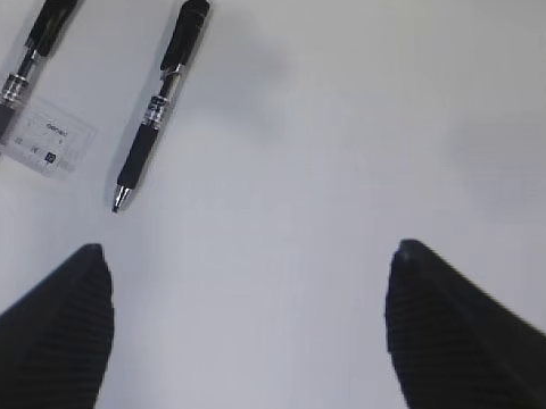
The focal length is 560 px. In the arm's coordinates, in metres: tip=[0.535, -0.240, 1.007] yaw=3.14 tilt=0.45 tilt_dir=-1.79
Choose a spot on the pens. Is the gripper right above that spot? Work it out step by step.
Pens: pixel (159, 106)
Spot straight below the gripper: (203, 186)
Gap right in the image ≈ -0.026 m
Gap up in the image ≈ 0.049 m
Image right, in the arm's axes = (cos(yaw), sin(yaw)) = (cos(3.14), sin(3.14)) = (-1.000, 0.002)
Image up, in the arm's axes = (-sin(yaw), cos(yaw)) = (-0.002, -1.000)
Move = gap right × image right + gap up × image up = -0.026 × (-1.000, 0.002) + 0.049 × (-0.002, -1.000) = (0.026, -0.049) m
New position = tip + move = (0.535, -0.240) + (0.026, -0.049) = (0.561, -0.289) m
Length of the move = √(0.026² + (-0.049)²) = 0.055 m
Lined up (within 0.02 m)? 0.055 ≥ 0.02, so no
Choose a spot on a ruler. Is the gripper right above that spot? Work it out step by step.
Ruler: pixel (1, 118)
Spot straight below the gripper: (203, 186)
Gap right in the image ≈ -0.115 m
Gap up in the image ≈ 0.042 m
Image right, in the arm's axes = (cos(yaw), sin(yaw)) = (cos(3.14), sin(3.14)) = (-1.000, 0.002)
Image up, in the arm's axes = (-sin(yaw), cos(yaw)) = (-0.002, -1.000)
Move = gap right × image right + gap up × image up = -0.115 × (-1.000, 0.002) + 0.042 × (-0.002, -1.000) = (0.115, -0.042) m
New position = tip + move = (0.535, -0.240) + (0.115, -0.042) = (0.650, -0.282) m
Length of the move = √(0.115² + (-0.042)²) = 0.122 m
Lined up (within 0.02 m)? 0.122 ≥ 0.02, so no
